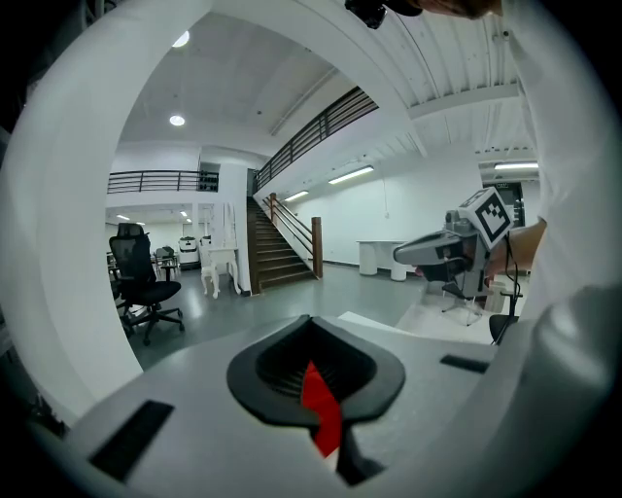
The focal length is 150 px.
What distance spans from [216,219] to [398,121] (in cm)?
422.2

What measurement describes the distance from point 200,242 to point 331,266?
438.6cm

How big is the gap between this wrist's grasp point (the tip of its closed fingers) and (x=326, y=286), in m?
2.522

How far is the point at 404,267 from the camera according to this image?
97.09 inches

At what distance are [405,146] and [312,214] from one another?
3374 mm

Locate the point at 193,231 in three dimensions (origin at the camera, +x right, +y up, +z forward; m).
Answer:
(-4.098, 0.508, 4.435)

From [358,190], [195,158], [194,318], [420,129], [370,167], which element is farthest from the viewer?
[195,158]

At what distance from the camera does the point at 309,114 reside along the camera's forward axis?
451.1 centimetres

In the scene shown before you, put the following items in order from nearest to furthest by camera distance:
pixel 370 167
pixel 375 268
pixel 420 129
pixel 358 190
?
1. pixel 420 129
2. pixel 370 167
3. pixel 375 268
4. pixel 358 190

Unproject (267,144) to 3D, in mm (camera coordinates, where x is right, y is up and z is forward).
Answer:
(-1904, 4745, 5883)

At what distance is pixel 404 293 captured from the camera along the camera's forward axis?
195.4 centimetres

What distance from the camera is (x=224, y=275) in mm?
3197

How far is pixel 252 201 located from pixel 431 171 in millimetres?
5599

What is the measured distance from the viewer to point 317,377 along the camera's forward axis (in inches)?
12.91

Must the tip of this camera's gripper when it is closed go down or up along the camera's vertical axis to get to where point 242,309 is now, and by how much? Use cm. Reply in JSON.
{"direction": "down", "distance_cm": 75.8}

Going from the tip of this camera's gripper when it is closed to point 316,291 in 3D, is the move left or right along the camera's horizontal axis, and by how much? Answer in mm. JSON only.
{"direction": "right", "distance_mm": 116}

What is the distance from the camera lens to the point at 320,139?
2774 mm

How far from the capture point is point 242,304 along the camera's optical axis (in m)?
1.824

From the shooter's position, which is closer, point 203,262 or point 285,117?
point 203,262

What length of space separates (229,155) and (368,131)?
6329 mm

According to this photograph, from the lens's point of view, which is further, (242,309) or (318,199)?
(318,199)

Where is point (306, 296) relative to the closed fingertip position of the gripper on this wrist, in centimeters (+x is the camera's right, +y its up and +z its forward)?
(-3.9, -69.7, 201.5)

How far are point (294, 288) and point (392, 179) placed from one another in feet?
10.089

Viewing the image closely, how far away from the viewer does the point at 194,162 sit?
436.6 centimetres

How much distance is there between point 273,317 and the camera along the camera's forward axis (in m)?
1.547

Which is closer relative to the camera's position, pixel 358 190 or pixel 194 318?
pixel 194 318

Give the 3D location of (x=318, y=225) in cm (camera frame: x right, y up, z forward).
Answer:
(19.3, 42.7, 292.9)
